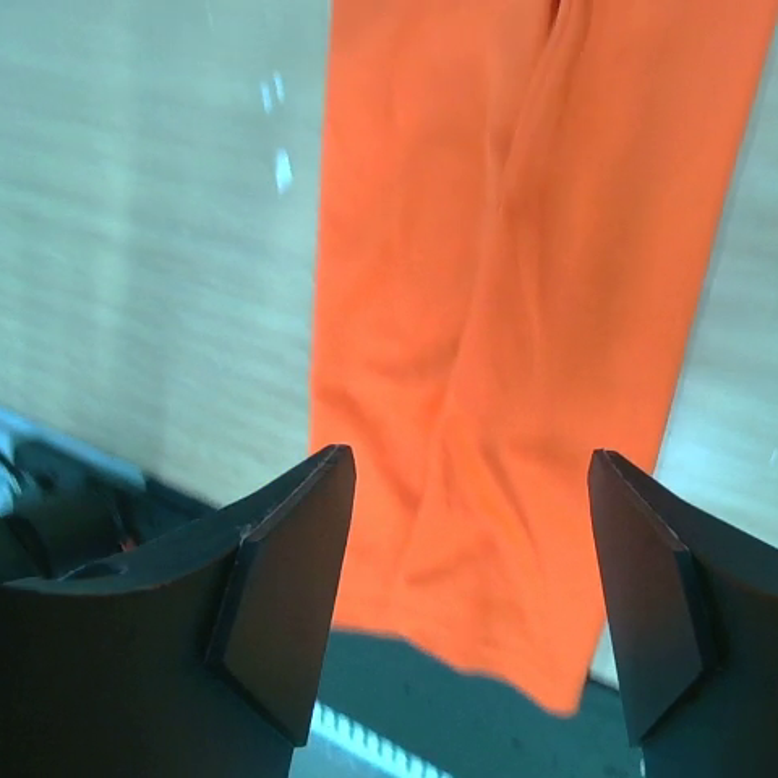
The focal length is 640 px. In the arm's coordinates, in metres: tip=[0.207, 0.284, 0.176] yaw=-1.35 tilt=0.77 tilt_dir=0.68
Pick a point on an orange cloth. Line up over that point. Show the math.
Orange cloth: at (529, 154)
Where the gripper would land: (613, 364)
Error right in the image ≈ -0.041 m
Error up in the image ≈ 0.095 m
Image right, in the arm's axes = (cos(yaw), sin(yaw)) = (cos(-1.35), sin(-1.35)) = (0.219, -0.976)
Image up, in the arm's axes = (-sin(yaw), cos(yaw)) = (0.976, 0.219)
Move = error right · image right + error up · image up = -0.041 · (0.219, -0.976) + 0.095 · (0.976, 0.219) = (0.084, 0.061) m
Target = tip + move = (0.207, 0.284) + (0.084, 0.061) = (0.291, 0.345) m
Length of the move = √(0.084² + 0.061²) = 0.104 m
Lined up before the move (within 0.02 m)? 0.104 ≥ 0.02, so no
